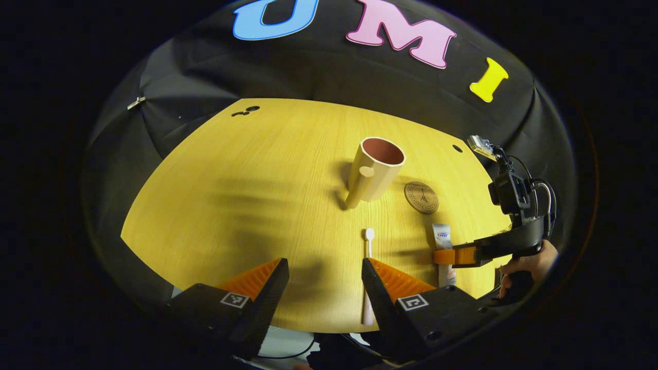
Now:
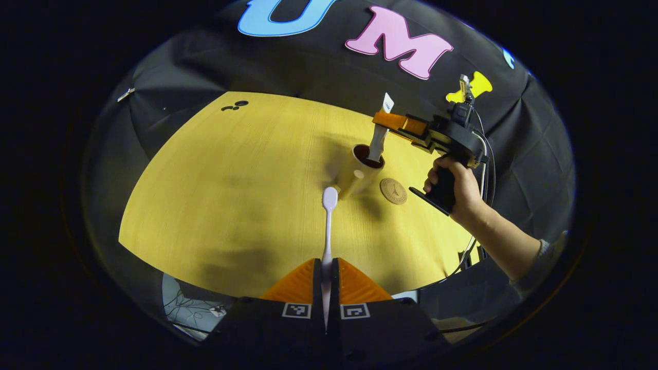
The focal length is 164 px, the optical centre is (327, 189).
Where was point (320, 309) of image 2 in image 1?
on the gripper
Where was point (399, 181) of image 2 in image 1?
[430, 186]
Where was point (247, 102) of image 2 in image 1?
[258, 107]
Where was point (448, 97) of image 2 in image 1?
[472, 88]
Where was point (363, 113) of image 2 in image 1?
[384, 113]
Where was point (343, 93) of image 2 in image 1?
[358, 92]
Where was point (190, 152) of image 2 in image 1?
[196, 158]
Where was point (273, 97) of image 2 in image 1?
[286, 102]
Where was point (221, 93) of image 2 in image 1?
[235, 100]
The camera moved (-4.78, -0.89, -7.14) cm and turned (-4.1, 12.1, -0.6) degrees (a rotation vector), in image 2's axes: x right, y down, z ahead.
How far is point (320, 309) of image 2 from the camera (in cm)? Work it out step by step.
Match in image 1: it moves with the camera, so can't triangulate
Depth by eye ≈ 6.6 cm
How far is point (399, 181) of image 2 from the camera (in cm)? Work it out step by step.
Match in image 1: (430, 186)
Lens distortion: too large to triangulate
Depth by eye ≈ 46.6 cm
